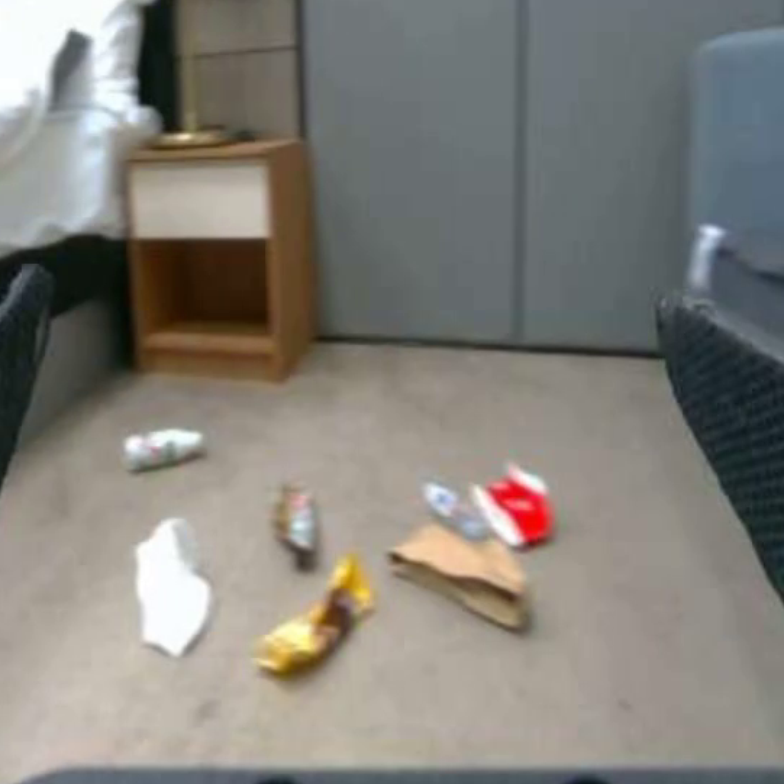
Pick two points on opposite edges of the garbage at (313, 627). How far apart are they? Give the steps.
Physical span ≈ 16.9 cm
Opposite edges: (270, 671), (364, 577)
Apparent span = √((364 - 270)² + (671 - 577)²) = 133 px
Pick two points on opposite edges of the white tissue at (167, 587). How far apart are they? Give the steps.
Physical span ≈ 9.8 cm
Opposite edges: (136, 587), (209, 587)
Apparent span = 209 - 136 = 73 px
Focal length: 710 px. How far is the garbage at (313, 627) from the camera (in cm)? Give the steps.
Depth = focal length × physical span / apparent span = 710 × 16.9 / 133 = 90.2 cm
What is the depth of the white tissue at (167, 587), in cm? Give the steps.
Depth = focal length × physical span / apparent span = 710 × 9.8 / 73 = 95.3 cm
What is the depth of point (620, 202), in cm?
169.2
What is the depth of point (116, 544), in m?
1.108
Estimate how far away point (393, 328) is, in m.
1.904
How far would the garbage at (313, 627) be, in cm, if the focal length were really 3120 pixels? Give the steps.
Depth = focal length × physical span / apparent span = 3120 × 16.9 / 133 = 396.5 cm
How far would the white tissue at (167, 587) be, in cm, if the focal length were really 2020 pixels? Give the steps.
Depth = focal length × physical span / apparent span = 2020 × 9.8 / 73 = 271.2 cm
